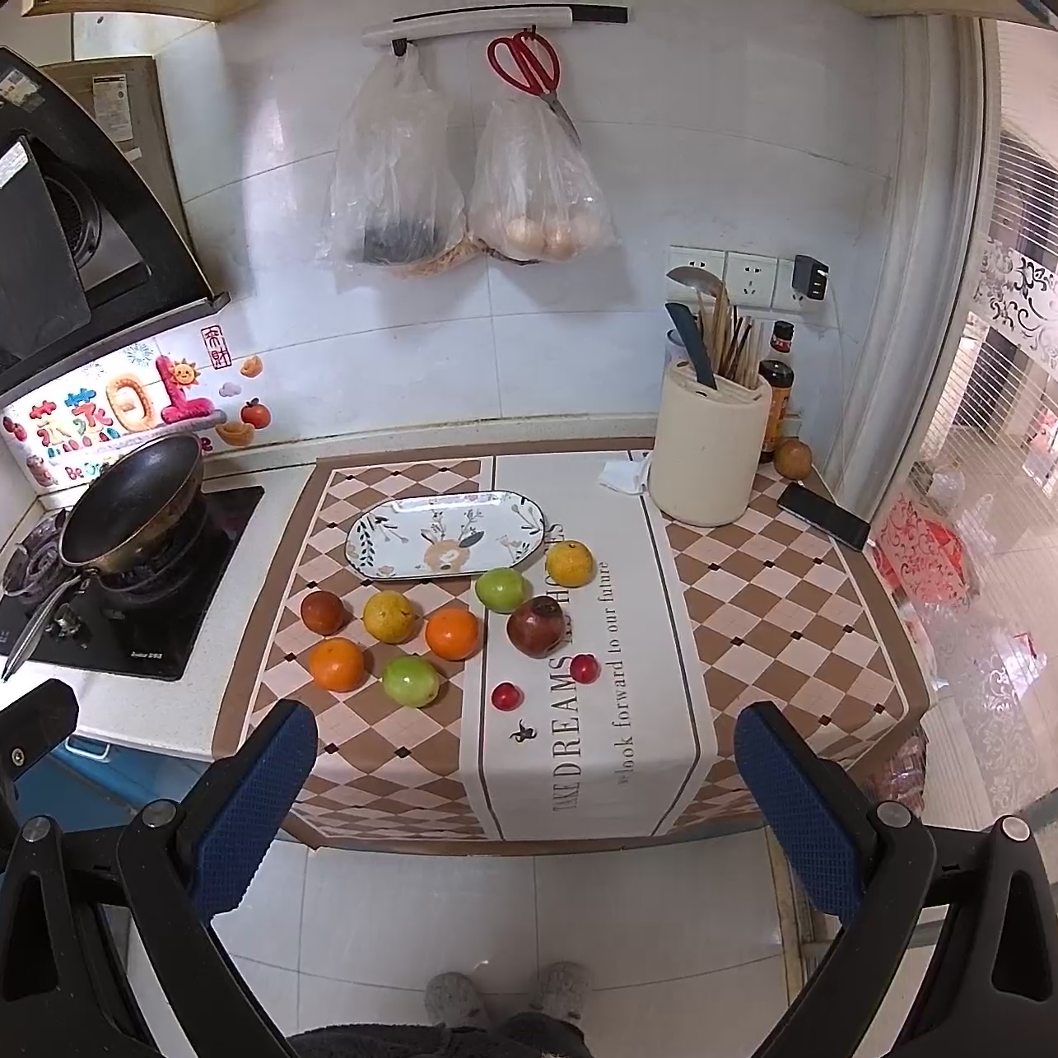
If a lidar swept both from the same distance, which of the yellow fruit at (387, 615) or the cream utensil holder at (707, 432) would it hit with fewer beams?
The yellow fruit.

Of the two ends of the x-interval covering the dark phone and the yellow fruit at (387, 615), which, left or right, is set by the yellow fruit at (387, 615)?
Left.

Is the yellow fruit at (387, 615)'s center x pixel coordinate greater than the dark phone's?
No.

